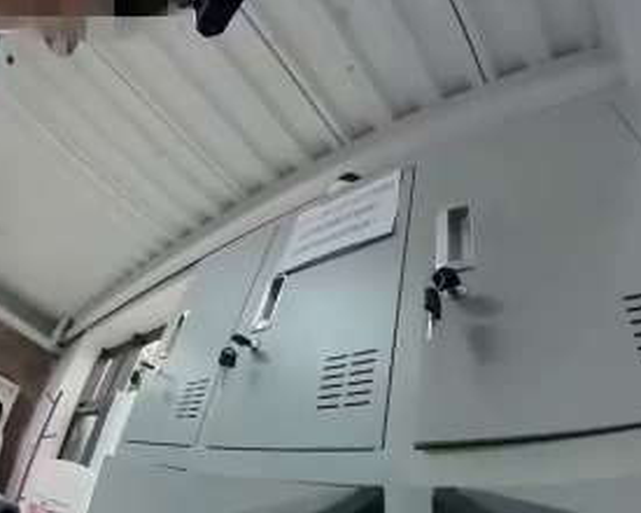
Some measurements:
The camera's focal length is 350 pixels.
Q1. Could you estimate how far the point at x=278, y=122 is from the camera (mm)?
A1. Approximately 1796 millimetres

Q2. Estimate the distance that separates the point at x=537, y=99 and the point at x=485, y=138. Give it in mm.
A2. Approximately 1020 millimetres

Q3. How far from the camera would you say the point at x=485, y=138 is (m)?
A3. Approximately 0.462 metres

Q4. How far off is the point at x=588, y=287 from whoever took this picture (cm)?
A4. Approximately 22.9 centimetres

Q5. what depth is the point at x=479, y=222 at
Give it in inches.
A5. Approximately 14.0 inches

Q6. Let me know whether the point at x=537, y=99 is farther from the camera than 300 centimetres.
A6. No

